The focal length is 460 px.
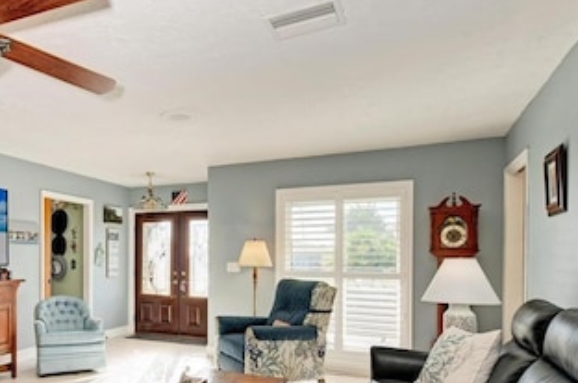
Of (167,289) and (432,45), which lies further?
(167,289)

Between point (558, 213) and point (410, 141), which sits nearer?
point (558, 213)

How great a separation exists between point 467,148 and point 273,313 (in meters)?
2.53

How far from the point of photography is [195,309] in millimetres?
6810

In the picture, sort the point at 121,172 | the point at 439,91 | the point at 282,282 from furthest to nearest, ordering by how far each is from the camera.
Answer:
1. the point at 121,172
2. the point at 282,282
3. the point at 439,91

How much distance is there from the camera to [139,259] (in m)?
7.14

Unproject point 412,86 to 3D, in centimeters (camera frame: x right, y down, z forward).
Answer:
(76, -68, 358)

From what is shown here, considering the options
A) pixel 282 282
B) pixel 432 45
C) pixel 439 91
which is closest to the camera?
pixel 432 45

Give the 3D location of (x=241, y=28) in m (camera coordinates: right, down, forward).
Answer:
(-0.27, -0.81, 2.47)

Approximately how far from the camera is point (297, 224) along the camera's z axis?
5523mm

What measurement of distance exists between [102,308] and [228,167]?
2.91m

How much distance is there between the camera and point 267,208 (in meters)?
5.66

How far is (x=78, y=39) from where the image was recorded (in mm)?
2342

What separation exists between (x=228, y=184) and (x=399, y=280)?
2.22 metres

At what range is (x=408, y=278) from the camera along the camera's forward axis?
517 cm

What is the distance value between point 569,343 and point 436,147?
3.44 m

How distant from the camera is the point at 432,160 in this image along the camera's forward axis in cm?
533

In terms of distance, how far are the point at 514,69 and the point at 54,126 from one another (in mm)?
3385

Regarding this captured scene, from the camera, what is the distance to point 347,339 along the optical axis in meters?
5.20

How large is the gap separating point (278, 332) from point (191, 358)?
7.03 feet

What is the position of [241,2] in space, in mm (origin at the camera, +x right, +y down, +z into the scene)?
(-249, -842, 2240)

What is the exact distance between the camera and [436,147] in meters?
5.35

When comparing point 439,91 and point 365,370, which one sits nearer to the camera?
point 439,91
